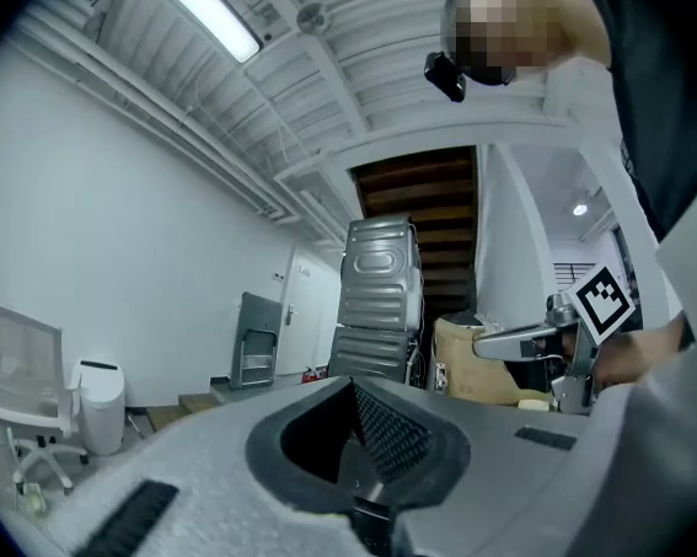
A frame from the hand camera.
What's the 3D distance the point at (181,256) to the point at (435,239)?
2.73 m or so.
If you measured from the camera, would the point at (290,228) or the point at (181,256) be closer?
That would be the point at (181,256).
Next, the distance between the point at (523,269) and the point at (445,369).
Roughly 0.97 m in a straight line.
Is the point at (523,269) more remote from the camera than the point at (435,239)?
Nope.
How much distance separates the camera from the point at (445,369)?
Around 0.69 m.
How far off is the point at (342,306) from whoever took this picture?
Close to 1.30 m.
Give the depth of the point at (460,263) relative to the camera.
Maybe 2.14 m.
